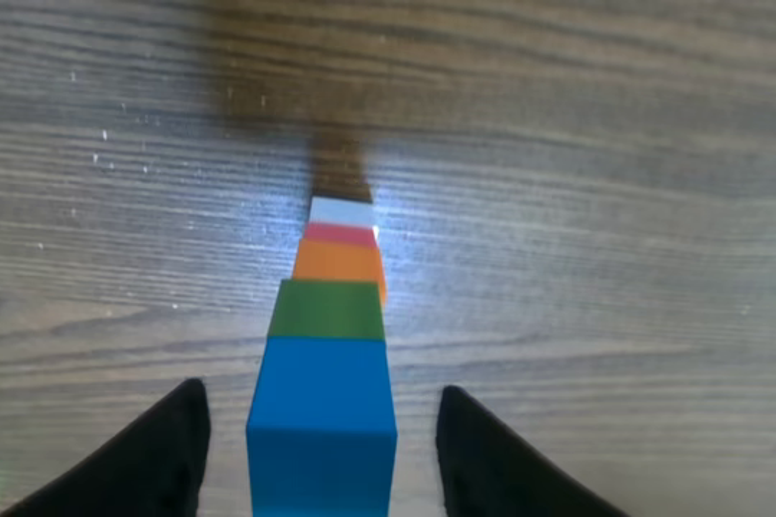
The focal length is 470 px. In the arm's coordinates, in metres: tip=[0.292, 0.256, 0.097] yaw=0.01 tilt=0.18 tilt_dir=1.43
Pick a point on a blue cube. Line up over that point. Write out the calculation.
Blue cube: at (319, 431)
Going straight down, the gripper lands at: (324, 402)
Gap right in the image ≈ 0.000 m
Gap up in the image ≈ 0.006 m, ignoring height (the point only appears below the landing spot because of the viewpoint)
Image right, in the arm's axes = (cos(yaw), sin(yaw)) = (cos(0.01), sin(0.01)) = (1.000, 0.010)
Image up, in the arm's axes = (-sin(yaw), cos(yaw)) = (-0.010, 1.000)
Move = gap right × image right + gap up × image up = 0.000 × (1.000, 0.010) + 0.006 × (-0.010, 1.000) = (0.000, 0.006) m
Target = tip + move = (0.292, 0.256) + (0.000, 0.006) = (0.292, 0.262) m
Length of the move = √(0.000² + 0.006²) = 0.006 m
Lined up already (within 0.02 m)? 0.006 < 0.02, so yes
